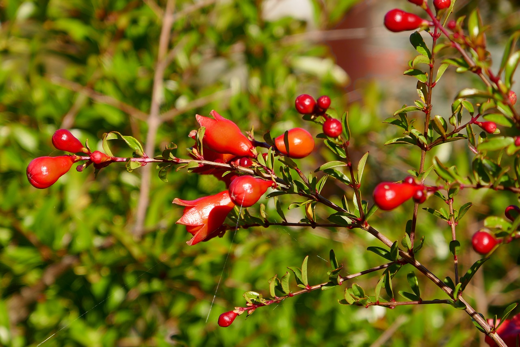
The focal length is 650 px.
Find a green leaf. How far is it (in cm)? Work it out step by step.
Position in the image: (128, 142)
Opposite edges: (108, 133), (144, 151)
Apparent size = √((144 - 108)² + (151 - 133)²) = 40 px
Real size ≈ 2.3 cm
Distance from the camera = focal length × real size / apparent size = 650 × 2.3 / 40 = 37.4 cm
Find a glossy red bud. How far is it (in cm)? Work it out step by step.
Position in the image: (48, 170)
Opposite edges: (27, 178), (76, 157)
Apparent size = √((76 - 27)² + (178 - 157)²) = 53 px
Real size ≈ 2.8 cm
Distance from the camera = focal length × real size / apparent size = 650 × 2.8 / 53 = 34.3 cm
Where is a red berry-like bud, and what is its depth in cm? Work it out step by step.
Position in the image: (393, 194)
Opposite edges: (373, 199), (423, 186)
Apparent size = √((423 - 373)² + (199 - 186)²) = 52 px
Real size ≈ 2.4 cm
Distance from the camera = focal length × real size / apparent size = 650 × 2.4 / 52 = 30.0 cm
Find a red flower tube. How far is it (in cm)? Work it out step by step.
Position in the image: (204, 214)
Opposite edges: (186, 228), (229, 197)
Apparent size = √((229 - 186)² + (228 - 197)²) = 53 px
Real size ≈ 3.0 cm
Distance from the camera = focal length × real size / apparent size = 650 × 3.0 / 53 = 36.8 cm
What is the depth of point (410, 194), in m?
0.306
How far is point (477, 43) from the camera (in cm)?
30.5
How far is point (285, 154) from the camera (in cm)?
36.6
